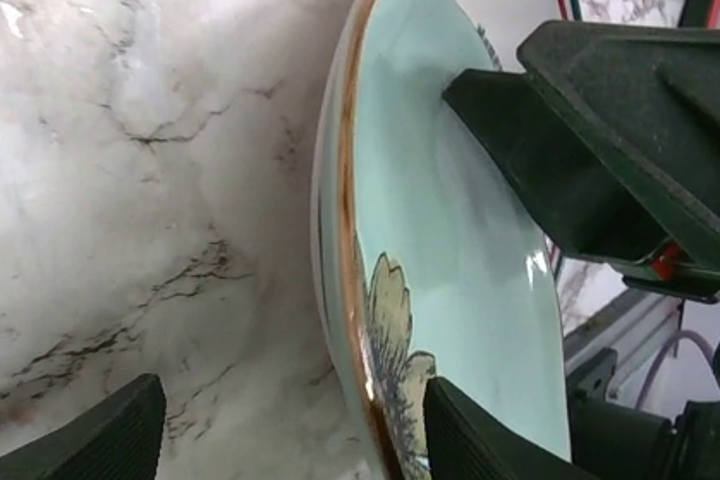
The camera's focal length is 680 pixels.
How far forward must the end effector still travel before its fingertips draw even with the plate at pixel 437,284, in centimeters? about 6.6 cm
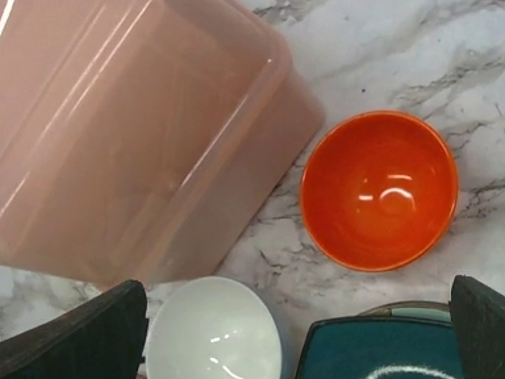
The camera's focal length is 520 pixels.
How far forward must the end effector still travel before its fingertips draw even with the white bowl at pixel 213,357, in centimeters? about 11.1 cm
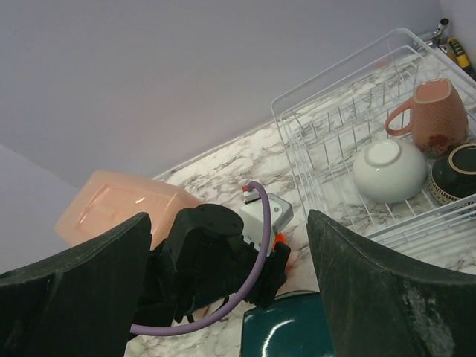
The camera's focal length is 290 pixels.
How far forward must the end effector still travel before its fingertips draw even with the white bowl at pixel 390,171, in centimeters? about 22.0 cm
